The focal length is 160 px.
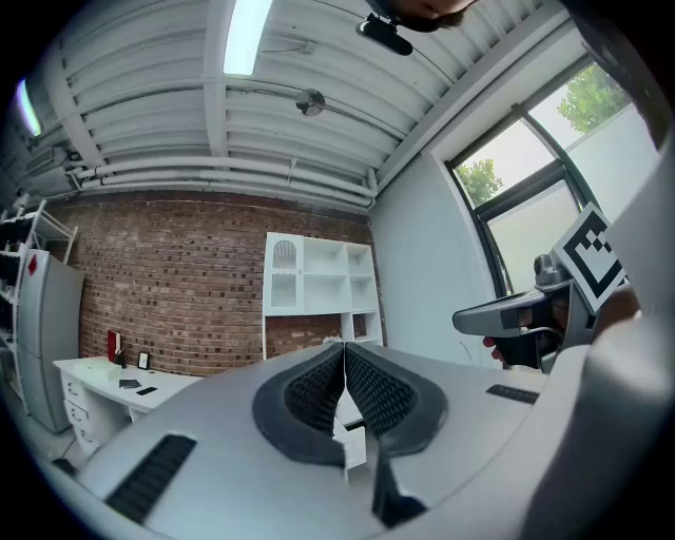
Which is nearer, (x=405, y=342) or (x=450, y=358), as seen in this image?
(x=450, y=358)

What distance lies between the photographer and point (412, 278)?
1.487 meters

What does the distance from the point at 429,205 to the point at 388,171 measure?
0.672 m

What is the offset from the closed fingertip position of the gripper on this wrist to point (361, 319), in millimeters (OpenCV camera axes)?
(214, 494, 1509)

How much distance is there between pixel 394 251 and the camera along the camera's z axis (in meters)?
1.730

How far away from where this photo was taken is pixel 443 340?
44.43 inches

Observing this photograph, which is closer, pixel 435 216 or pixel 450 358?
pixel 450 358

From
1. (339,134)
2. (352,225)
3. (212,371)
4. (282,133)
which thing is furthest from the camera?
(352,225)

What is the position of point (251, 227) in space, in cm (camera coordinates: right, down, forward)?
(-87.6, -39.5, 143.4)

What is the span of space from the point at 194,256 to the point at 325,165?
1.682 meters

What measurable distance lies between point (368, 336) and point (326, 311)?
21.51 inches

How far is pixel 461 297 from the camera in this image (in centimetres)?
104.9

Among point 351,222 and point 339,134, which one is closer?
point 339,134

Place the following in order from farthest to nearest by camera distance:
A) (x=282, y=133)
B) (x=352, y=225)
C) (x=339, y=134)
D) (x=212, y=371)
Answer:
(x=352, y=225) → (x=339, y=134) → (x=282, y=133) → (x=212, y=371)

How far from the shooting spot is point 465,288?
102.5 centimetres

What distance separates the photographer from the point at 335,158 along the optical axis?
164.8 cm

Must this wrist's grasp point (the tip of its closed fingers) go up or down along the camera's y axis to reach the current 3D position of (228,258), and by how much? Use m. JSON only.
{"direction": "up", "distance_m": 0.127}

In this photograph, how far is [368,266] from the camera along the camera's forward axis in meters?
1.590

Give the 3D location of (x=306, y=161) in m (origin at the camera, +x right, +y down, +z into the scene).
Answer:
(-0.383, -1.198, 1.599)

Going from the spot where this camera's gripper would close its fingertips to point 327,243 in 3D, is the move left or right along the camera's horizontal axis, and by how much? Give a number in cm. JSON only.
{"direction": "left", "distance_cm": 12.3}

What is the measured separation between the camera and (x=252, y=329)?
1.198m

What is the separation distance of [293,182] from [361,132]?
2.862ft

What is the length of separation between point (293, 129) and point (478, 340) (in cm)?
240.4

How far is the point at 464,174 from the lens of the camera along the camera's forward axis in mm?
1250

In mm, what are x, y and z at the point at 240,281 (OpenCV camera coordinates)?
(-871, 124, 1267)

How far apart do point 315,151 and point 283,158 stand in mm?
369

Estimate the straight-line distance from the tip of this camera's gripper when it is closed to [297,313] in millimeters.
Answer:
1083
